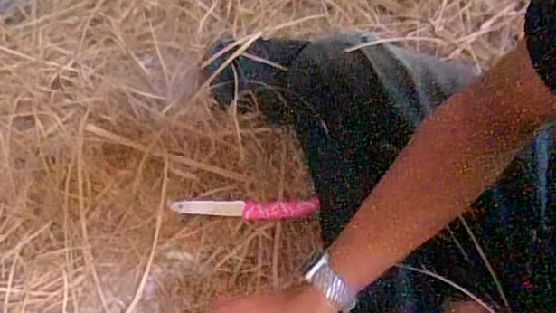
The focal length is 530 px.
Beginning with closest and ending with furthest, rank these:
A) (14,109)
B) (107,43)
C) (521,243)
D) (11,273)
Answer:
(521,243) < (11,273) < (14,109) < (107,43)

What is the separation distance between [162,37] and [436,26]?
1.354ft

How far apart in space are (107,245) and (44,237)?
0.276 ft

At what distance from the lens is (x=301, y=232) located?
2.173 ft

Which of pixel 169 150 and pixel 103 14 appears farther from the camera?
pixel 103 14

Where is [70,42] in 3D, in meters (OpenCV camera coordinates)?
(-0.309, -0.170, 0.799)

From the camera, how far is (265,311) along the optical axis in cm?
48.4

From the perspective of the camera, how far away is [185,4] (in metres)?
0.817

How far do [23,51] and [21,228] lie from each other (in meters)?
0.260

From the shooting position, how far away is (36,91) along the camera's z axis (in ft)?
2.399

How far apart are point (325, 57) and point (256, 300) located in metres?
0.321

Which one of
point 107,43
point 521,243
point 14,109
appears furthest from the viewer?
point 107,43

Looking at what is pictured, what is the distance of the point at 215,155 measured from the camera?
2.344ft

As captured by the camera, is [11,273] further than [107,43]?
No

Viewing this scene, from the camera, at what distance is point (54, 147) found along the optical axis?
0.728 meters

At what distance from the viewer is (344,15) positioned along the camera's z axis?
2.577ft

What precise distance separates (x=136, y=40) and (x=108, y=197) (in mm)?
257

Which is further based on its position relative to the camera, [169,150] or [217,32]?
[217,32]

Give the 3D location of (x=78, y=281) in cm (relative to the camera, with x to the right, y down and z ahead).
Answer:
(-24.6, 15.4, 66.6)

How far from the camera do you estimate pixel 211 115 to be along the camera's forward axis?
2.397 feet

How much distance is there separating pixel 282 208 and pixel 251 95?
15.7 centimetres

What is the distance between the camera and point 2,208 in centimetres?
70.5

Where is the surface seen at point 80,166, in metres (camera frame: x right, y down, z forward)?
(-0.258, 0.013, 0.704)
